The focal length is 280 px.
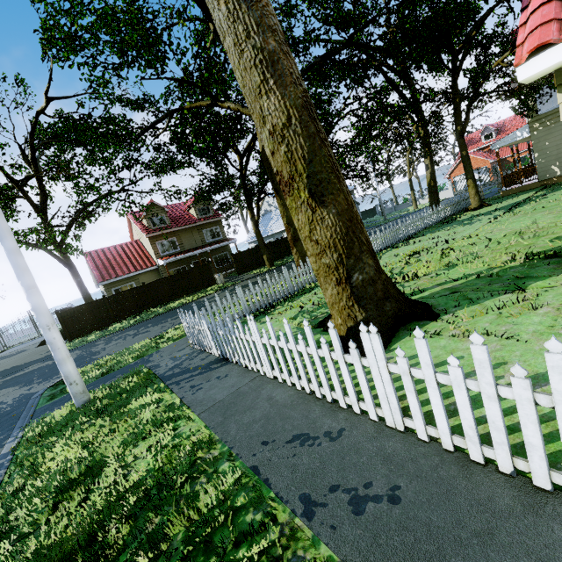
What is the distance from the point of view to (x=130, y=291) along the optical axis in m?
21.7

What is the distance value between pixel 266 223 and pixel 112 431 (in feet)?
136

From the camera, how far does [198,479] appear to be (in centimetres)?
303

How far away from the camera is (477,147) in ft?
162

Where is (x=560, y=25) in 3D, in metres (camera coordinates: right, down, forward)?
(3.67, -3.35, 3.69)

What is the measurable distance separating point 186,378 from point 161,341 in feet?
16.9

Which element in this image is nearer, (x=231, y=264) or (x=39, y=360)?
(x=39, y=360)

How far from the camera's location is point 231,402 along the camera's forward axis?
4.34 metres

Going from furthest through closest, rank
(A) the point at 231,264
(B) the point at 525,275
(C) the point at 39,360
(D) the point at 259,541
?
(A) the point at 231,264 > (C) the point at 39,360 > (B) the point at 525,275 > (D) the point at 259,541

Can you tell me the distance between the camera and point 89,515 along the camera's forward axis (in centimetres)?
286

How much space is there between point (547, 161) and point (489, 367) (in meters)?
22.2

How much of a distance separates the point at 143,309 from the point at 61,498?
20529mm

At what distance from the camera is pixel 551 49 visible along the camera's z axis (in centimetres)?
370

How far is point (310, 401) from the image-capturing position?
3705 millimetres

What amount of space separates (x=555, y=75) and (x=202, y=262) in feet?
95.2

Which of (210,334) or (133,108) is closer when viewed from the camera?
(210,334)

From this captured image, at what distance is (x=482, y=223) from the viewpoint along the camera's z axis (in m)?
11.5

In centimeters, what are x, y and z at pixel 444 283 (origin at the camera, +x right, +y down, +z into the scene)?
(350, 5, 601)

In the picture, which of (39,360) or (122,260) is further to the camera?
(122,260)

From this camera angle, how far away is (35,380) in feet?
36.1

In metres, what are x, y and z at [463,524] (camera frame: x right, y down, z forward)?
(1.20, 1.61, 1.85)

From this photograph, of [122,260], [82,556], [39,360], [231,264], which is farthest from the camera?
[231,264]

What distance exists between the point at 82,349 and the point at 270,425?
1526cm
